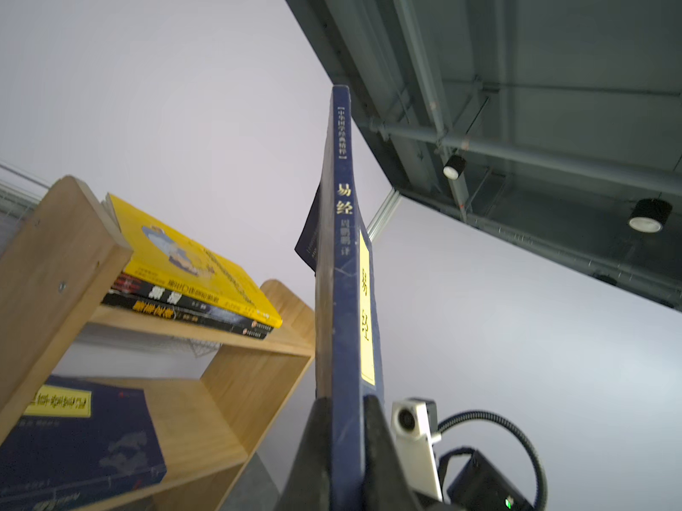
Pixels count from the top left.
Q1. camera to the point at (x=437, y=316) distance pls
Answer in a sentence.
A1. The estimated depth of the point at (x=437, y=316) from the camera is 0.864 m.

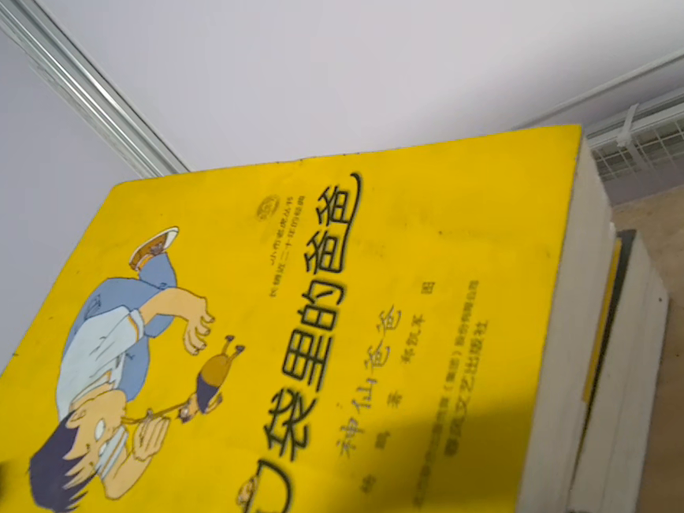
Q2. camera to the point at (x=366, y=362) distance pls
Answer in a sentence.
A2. The estimated depth of the point at (x=366, y=362) from the camera is 0.113 m.

